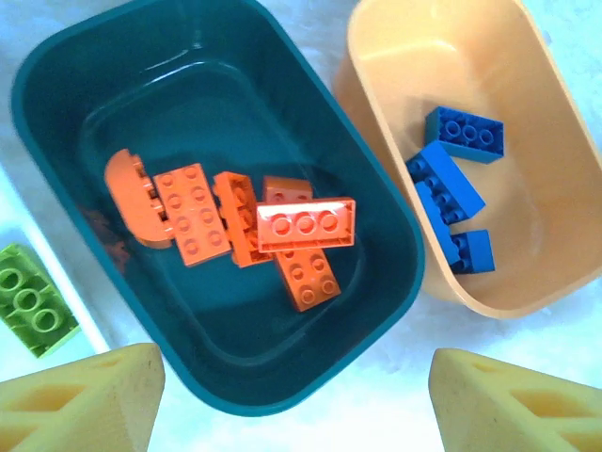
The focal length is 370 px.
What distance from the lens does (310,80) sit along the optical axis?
234 mm

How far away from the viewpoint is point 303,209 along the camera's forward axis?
9.59 inches

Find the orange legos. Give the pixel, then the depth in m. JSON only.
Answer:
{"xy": [306, 226], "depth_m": 0.246}

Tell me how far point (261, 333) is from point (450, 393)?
0.188m

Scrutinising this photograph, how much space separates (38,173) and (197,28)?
0.145 m

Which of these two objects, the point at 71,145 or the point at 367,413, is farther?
the point at 367,413

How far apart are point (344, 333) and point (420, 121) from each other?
19.7 centimetres

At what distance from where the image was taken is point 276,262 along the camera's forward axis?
10.22 inches

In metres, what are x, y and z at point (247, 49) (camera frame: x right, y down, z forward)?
(-0.034, -0.129, 0.264)

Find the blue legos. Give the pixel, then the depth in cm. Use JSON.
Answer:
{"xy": [451, 187], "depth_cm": 27.8}

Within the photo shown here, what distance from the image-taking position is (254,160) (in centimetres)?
27.9

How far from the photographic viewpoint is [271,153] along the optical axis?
0.928 feet

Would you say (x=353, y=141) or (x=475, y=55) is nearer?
(x=353, y=141)

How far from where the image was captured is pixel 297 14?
0.314m

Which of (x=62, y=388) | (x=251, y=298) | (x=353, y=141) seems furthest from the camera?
(x=251, y=298)

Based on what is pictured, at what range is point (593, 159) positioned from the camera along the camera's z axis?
277mm

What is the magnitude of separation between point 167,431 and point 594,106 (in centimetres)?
48.6

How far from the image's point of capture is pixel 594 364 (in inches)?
12.58

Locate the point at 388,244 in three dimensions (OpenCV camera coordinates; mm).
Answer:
(64, 10, 254)
